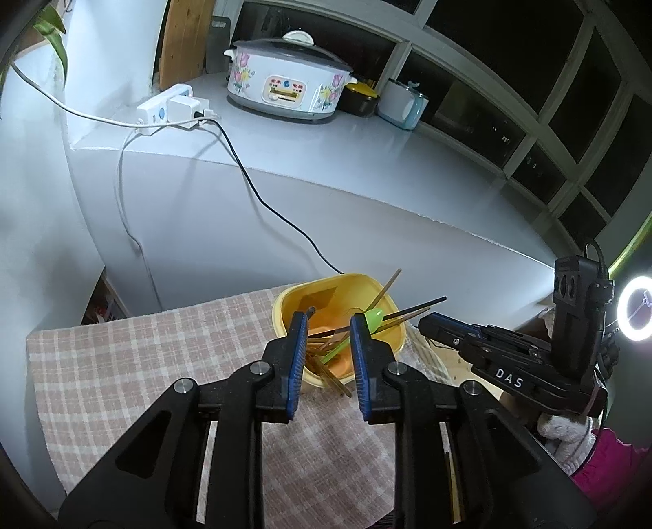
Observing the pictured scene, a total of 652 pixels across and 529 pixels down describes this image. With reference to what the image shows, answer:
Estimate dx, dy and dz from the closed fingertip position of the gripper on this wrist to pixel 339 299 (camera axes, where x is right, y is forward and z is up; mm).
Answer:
(16, 209, -22)

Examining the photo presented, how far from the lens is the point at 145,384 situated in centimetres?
23.9

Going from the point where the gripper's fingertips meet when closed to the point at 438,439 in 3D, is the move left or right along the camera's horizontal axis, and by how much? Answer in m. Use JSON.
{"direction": "right", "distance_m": 0.028}

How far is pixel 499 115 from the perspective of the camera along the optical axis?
90.5cm

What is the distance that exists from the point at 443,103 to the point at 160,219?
1.166 metres

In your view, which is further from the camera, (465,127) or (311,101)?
(465,127)

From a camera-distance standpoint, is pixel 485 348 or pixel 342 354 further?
pixel 342 354

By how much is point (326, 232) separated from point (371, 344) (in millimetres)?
315

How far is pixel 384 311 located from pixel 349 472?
0.242 meters

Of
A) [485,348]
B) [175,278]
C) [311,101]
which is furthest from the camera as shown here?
[175,278]

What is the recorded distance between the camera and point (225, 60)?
25.93 inches

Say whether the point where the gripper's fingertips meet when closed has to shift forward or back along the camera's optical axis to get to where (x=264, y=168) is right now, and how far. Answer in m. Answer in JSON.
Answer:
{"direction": "forward", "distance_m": 0.184}

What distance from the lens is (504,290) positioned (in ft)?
1.987

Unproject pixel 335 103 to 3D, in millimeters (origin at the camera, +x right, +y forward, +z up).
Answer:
(16, 484, 342)

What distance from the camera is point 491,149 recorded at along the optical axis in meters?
1.070

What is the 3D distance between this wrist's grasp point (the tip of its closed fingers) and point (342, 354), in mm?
246

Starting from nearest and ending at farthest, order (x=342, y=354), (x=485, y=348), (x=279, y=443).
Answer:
(x=485, y=348)
(x=279, y=443)
(x=342, y=354)

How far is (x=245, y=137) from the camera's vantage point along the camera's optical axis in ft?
1.175

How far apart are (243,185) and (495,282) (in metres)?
0.635

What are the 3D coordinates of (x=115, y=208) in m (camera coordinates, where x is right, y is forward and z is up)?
(-0.375, 0.320, 0.087)

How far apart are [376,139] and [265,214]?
370mm

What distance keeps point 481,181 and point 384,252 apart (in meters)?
0.593

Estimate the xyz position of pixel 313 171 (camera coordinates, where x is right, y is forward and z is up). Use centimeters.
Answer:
(-2.0, 35.1, 12.6)

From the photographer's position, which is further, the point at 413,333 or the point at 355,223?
the point at 413,333

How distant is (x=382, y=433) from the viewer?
30.8 centimetres

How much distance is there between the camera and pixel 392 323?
28.6 centimetres

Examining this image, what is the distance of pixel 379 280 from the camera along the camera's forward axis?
50.1 cm
